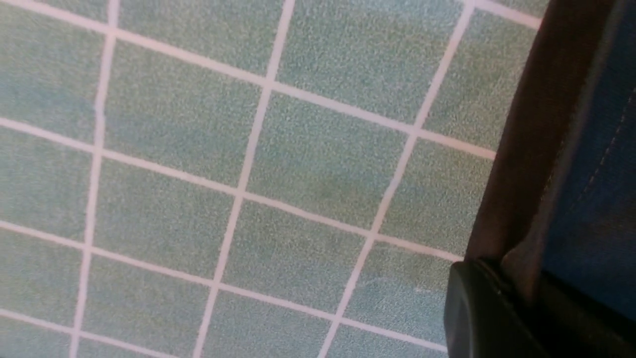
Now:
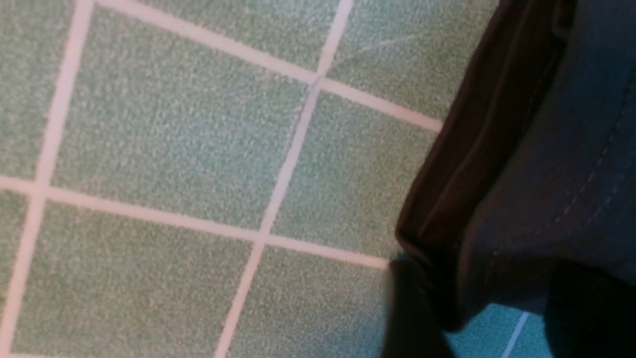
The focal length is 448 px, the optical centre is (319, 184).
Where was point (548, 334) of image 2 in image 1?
on the gripper
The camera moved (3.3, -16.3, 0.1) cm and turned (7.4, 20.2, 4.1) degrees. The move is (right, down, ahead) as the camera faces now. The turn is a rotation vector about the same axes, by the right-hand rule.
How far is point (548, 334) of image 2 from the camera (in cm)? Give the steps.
Same point in image 1: it moves with the camera, so can't triangulate
Depth ≈ 11.2 cm
